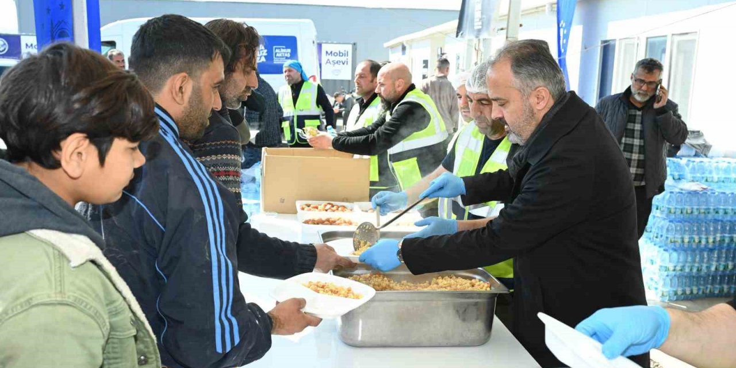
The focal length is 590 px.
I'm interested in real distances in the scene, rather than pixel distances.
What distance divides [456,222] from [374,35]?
73.2ft

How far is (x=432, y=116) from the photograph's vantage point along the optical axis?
3.78m

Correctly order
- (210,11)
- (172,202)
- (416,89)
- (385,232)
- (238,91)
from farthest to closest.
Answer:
1. (210,11)
2. (416,89)
3. (385,232)
4. (238,91)
5. (172,202)

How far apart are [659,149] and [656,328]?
11.2ft

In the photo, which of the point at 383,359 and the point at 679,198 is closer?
the point at 383,359

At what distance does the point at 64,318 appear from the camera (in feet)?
2.32

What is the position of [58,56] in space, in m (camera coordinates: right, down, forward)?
(-0.42, -0.17, 0.79)

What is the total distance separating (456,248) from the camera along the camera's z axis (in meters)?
1.65

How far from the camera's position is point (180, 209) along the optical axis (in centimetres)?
100

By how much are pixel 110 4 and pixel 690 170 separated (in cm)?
2033

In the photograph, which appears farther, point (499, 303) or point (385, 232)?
point (385, 232)

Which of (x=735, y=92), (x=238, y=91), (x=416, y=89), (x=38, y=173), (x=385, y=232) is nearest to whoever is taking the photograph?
(x=38, y=173)

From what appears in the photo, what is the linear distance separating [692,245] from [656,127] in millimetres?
883

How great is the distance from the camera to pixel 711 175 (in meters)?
4.32

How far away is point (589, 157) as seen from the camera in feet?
4.96

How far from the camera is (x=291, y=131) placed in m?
6.68

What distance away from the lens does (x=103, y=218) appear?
1.04 metres

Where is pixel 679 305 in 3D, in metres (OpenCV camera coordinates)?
(2.21, 0.86, 4.14)

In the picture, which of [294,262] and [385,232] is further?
[385,232]

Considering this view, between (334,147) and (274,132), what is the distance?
2.63 metres

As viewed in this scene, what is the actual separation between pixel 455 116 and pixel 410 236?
14.9 feet

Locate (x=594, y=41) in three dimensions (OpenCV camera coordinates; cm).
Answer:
(286, -181, 740)

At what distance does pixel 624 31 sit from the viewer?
22.0 feet
